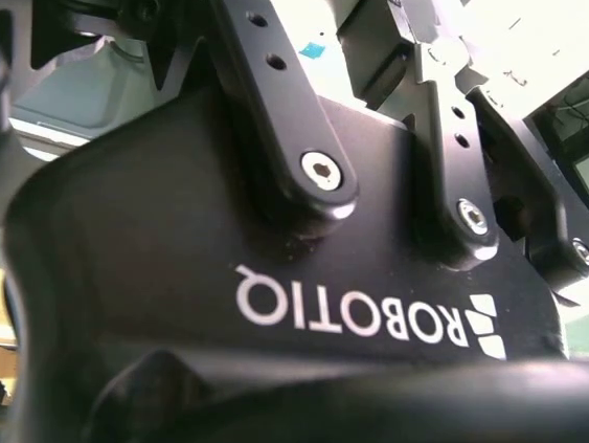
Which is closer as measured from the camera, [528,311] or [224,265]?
[224,265]

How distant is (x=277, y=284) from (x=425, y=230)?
0.123ft

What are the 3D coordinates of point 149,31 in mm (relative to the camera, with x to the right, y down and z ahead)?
(-42, -55, 120)

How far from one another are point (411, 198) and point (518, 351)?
3.9 centimetres

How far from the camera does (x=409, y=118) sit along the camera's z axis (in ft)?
0.392

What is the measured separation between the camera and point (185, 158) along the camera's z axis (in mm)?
75

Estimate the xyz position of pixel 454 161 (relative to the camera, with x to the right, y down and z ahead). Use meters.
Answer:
(0.039, -0.014, 0.098)

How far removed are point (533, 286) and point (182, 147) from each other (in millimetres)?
86

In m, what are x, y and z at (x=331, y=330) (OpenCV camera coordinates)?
(0.006, 0.018, 0.068)

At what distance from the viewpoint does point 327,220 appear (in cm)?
7.2

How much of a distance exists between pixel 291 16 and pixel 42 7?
0.266 ft

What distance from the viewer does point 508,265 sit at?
9.9 centimetres

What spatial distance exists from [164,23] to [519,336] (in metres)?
0.123

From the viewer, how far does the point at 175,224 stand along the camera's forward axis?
0.219 ft

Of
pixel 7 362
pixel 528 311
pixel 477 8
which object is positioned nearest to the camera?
pixel 528 311

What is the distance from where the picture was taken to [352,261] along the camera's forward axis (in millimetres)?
78

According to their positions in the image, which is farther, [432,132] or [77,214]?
[432,132]

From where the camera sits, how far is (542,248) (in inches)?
4.37

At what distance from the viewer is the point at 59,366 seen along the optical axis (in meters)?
0.053

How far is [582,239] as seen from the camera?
0.111 metres

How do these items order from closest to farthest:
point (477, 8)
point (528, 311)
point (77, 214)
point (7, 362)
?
point (77, 214)
point (528, 311)
point (477, 8)
point (7, 362)

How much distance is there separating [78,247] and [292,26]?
12.7 centimetres

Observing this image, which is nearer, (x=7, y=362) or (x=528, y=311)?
(x=528, y=311)
